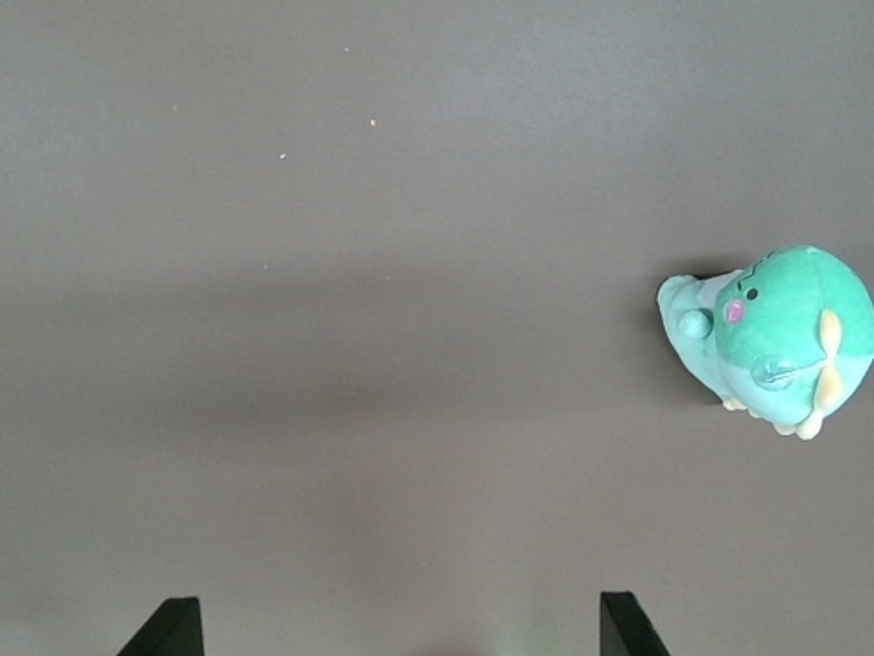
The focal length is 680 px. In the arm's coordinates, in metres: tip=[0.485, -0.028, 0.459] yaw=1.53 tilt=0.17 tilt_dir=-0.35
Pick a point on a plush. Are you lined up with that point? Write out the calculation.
Plush: at (777, 333)
Spot straight below the gripper: (454, 288)
Gap right in the image ≈ 0.218 m
Gap up in the image ≈ -0.003 m
Image right, in the arm's axes = (cos(yaw), sin(yaw)) = (cos(1.53), sin(1.53)) = (0.041, 0.999)
Image up, in the arm's axes = (-sin(yaw), cos(yaw)) = (-0.999, 0.041)
Move = gap right × image right + gap up × image up = 0.218 × (0.041, 0.999) + (-0.003) × (-0.999, 0.041) = (0.012, 0.218) m
Goal = tip + move = (0.485, -0.028) + (0.012, 0.218) = (0.497, 0.190) m
Length of the move = √(0.012² + 0.218²) = 0.218 m
Lined up (within 0.02 m)? 0.218 ≥ 0.02, so no
